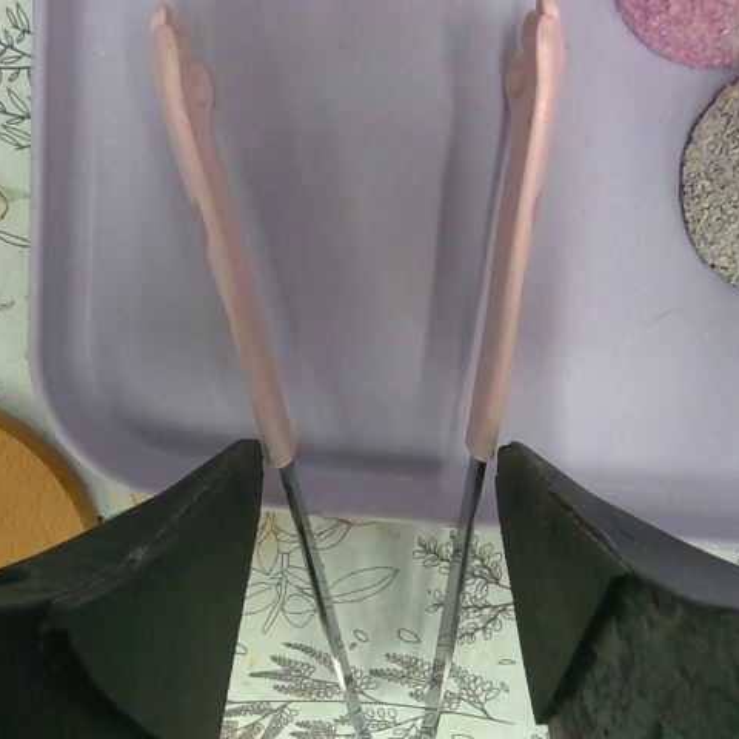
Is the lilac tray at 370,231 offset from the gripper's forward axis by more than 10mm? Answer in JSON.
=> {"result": true}
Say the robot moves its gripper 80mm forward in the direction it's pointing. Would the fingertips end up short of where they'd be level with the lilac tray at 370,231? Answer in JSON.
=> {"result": false}
